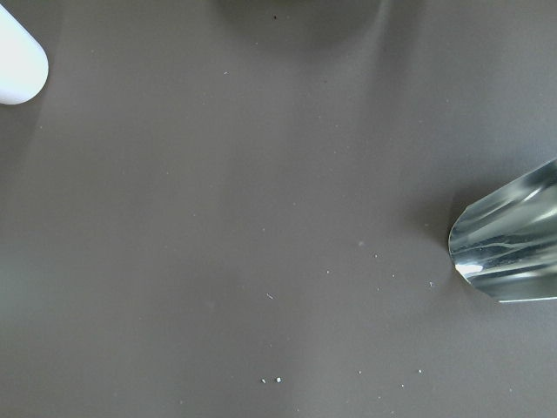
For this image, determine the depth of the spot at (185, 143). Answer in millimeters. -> 311 millimeters.
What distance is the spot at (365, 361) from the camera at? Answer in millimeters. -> 292 millimeters.
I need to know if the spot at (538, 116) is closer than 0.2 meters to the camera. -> Nope.
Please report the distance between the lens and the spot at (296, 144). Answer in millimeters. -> 307 millimeters.
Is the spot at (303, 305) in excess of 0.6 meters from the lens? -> Nope.
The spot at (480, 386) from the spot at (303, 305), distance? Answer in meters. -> 0.138 meters.
